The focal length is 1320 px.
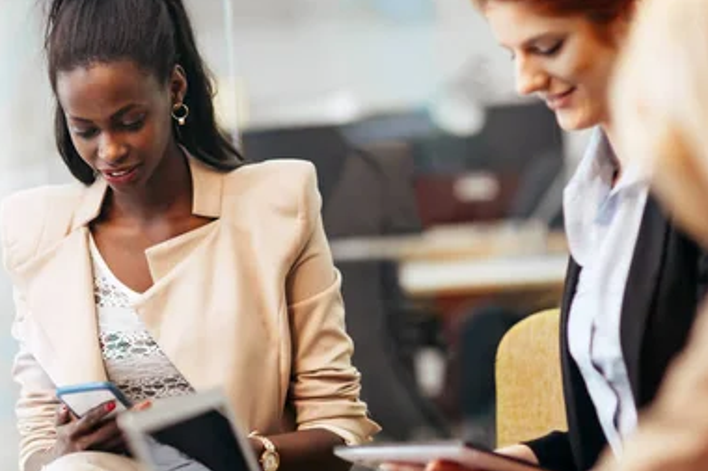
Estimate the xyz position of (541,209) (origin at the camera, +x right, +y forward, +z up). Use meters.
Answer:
(0.66, 4.69, 0.09)

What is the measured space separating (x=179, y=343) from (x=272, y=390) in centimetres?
17

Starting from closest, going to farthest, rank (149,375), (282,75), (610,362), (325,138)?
(610,362), (149,375), (325,138), (282,75)

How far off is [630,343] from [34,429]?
3.28 ft

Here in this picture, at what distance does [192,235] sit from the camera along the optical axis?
2141mm

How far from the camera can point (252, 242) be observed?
7.02 feet

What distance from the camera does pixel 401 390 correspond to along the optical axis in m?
3.41

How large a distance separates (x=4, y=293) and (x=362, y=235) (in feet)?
3.25

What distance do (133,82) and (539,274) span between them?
8.52 ft

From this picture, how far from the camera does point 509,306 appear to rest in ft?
14.2

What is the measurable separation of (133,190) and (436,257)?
232 cm

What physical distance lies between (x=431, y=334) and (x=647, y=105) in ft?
9.34

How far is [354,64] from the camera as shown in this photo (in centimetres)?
447

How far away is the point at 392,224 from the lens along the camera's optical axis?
3291mm

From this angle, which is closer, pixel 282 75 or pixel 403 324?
pixel 403 324

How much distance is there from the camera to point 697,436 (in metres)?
0.89

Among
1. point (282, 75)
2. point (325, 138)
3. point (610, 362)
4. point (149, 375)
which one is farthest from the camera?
point (282, 75)

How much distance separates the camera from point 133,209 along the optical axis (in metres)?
2.19

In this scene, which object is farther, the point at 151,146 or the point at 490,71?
the point at 490,71

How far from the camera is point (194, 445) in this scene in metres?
1.47

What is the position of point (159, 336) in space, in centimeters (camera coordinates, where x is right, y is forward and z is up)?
(-31, 208, -16)

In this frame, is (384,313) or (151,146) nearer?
(151,146)

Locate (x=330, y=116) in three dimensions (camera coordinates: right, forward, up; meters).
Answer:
(-0.08, 4.33, 0.39)
